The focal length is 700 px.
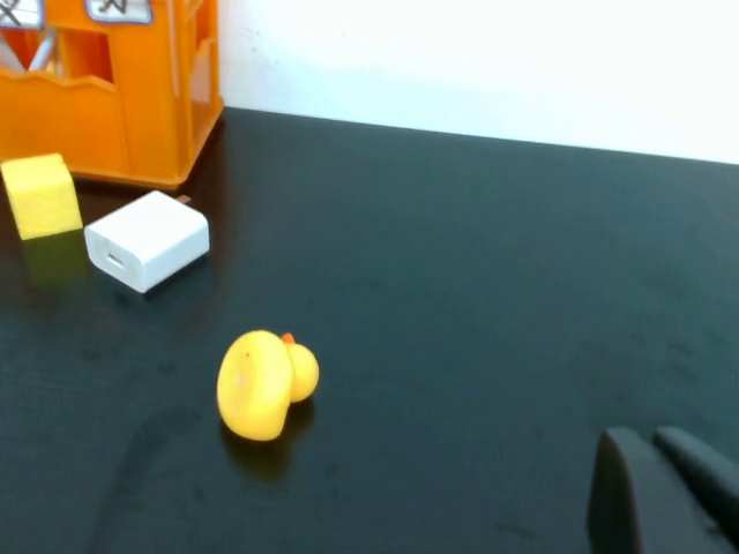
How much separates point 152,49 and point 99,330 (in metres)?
0.176

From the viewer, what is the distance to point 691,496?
92 millimetres

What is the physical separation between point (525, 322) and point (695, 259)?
16.0cm

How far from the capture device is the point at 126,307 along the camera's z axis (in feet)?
1.335

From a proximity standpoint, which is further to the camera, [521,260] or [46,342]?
[521,260]

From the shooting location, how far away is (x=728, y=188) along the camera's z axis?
590 mm

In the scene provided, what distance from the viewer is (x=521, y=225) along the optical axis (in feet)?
1.691

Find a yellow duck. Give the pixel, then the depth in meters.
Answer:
[267,383], 0.327 meters

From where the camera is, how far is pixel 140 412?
1.158ft

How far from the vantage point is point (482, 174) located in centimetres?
56.2

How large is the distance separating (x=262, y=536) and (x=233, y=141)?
13.50 inches

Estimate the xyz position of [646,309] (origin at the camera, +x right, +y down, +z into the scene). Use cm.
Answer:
(18.1, 1.1, 45.7)

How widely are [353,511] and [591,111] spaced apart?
0.431 meters

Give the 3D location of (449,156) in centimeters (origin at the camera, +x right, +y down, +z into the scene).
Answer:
(6.8, -11.3, 57.9)

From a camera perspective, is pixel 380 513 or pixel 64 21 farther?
pixel 64 21

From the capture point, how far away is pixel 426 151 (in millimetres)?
581

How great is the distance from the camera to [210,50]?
53.3 cm

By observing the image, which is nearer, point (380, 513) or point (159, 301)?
point (380, 513)
